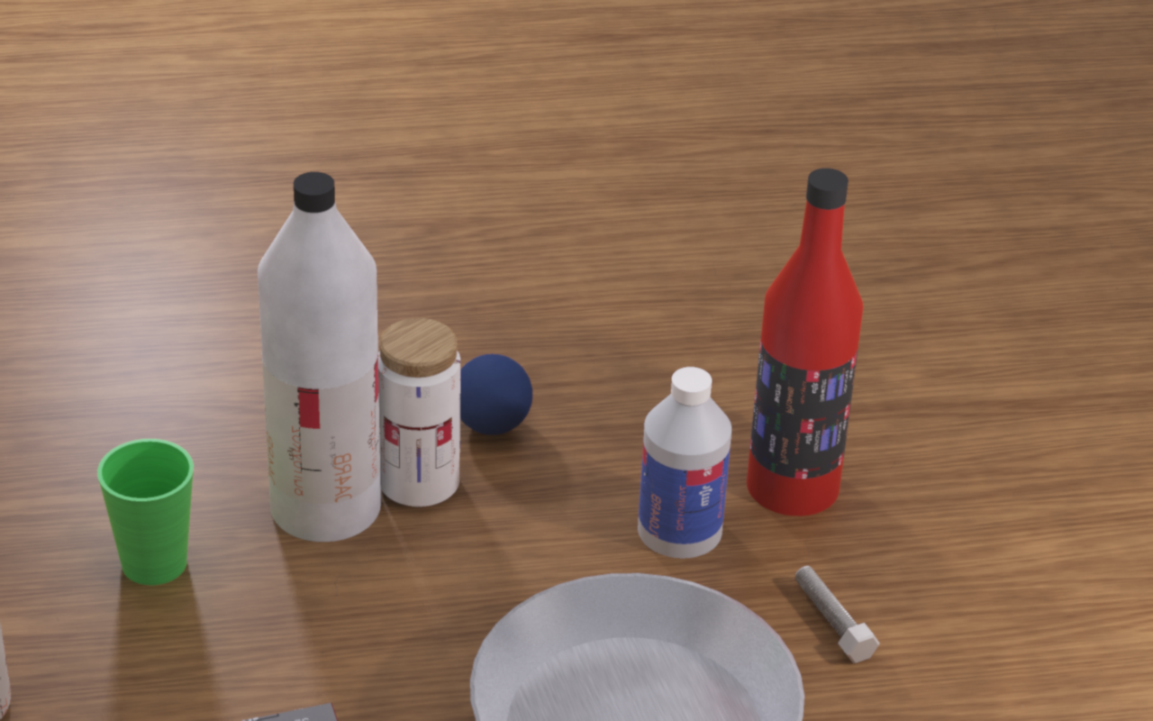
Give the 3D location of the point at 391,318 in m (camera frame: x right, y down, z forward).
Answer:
(-0.162, -0.037, 2.245)

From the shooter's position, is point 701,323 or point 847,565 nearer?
point 847,565

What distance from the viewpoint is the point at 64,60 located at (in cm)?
255.4

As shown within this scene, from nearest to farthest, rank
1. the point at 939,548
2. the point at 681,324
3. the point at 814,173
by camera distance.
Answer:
the point at 814,173 < the point at 939,548 < the point at 681,324

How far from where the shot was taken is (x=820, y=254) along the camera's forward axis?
75.84 inches

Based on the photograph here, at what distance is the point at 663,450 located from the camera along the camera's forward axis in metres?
1.96

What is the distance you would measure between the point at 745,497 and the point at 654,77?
63.0 centimetres

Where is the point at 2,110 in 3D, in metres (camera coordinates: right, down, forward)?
(-0.555, -0.241, 2.481)

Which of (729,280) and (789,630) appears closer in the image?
(789,630)

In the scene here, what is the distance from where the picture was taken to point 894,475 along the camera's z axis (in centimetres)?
210.4

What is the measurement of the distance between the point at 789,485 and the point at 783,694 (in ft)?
0.75

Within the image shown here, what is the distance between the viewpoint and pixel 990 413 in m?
2.17

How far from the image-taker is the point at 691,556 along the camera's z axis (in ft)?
6.62

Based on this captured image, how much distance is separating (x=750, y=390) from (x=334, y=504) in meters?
0.40

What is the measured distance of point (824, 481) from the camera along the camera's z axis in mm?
2046

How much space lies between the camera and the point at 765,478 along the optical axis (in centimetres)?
205.0

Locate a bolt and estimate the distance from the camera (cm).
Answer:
[847, 628], 193.6 cm

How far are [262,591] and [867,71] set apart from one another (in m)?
0.94
